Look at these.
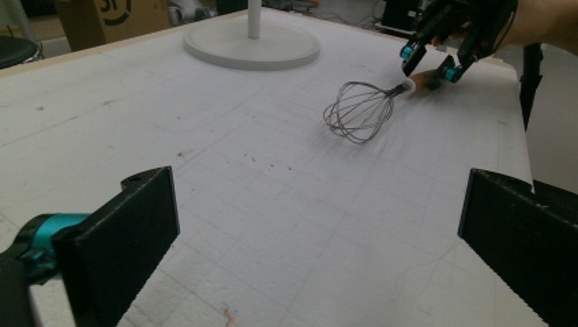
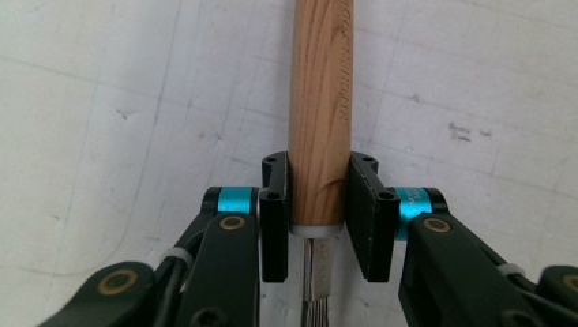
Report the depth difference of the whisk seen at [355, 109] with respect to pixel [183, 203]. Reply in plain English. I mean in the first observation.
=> The distance from the camera to the whisk seen at [355, 109] exceeds that to pixel [183, 203] by 0.130 m.
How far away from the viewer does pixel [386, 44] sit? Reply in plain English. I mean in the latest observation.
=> In camera coordinates, pixel [386, 44] has a depth of 0.107 m.
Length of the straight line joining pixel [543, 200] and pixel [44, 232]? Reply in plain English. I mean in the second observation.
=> Measured in 3D, the distance from pixel [543, 200] to pixel [44, 232] is 0.188 m.
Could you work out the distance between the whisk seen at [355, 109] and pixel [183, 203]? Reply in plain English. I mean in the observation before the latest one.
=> The segment joining the whisk seen at [355, 109] and pixel [183, 203] has a length of 0.213 m.
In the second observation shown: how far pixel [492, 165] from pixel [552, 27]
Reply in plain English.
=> The distance of pixel [492, 165] from pixel [552, 27] is about 0.053 m.
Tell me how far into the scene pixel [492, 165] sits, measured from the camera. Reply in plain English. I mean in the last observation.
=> From where the picture was taken, pixel [492, 165] is about 0.107 m away.
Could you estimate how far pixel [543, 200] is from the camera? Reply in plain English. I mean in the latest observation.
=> From the lens, pixel [543, 200] is about 0.108 m away.
